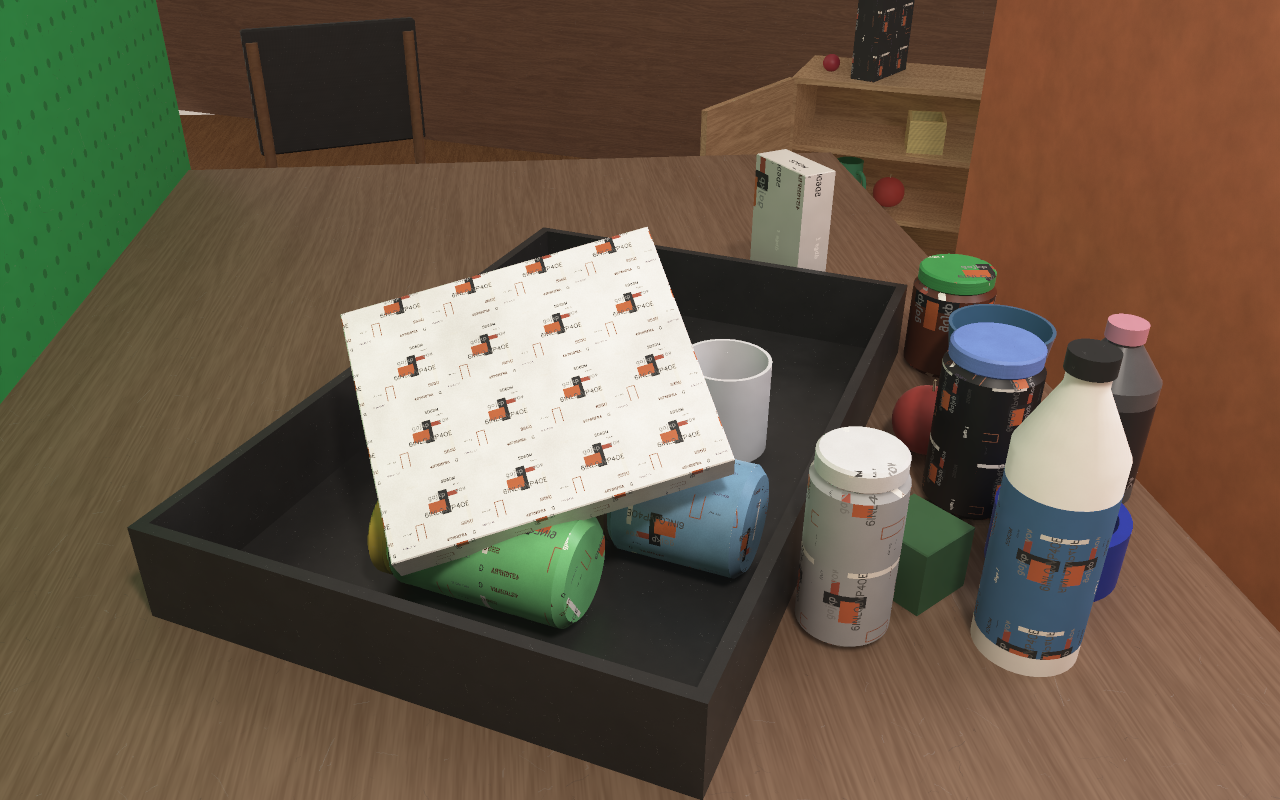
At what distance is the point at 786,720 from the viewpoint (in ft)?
2.136

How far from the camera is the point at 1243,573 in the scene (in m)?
1.119

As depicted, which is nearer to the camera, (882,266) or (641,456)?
(641,456)

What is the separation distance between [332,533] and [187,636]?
131 millimetres

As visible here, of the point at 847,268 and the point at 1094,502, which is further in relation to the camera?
the point at 847,268

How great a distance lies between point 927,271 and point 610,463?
0.458m

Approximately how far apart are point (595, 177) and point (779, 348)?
0.595 m

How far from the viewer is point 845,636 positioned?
0.695 m

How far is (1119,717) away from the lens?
65.5 centimetres

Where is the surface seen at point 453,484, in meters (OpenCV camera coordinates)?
(-0.121, 0.055, 0.686)

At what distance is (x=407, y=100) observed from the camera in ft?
9.062

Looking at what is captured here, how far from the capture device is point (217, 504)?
754 mm

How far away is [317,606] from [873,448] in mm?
357

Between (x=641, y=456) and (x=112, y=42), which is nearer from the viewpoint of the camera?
(x=641, y=456)

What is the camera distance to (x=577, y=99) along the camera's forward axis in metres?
4.389

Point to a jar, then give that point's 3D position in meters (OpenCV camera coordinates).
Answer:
[942,298], at (0.283, -0.095, 0.992)

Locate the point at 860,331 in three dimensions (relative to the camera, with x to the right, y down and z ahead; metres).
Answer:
(0.224, -0.069, 1.076)

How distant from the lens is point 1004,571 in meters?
0.665
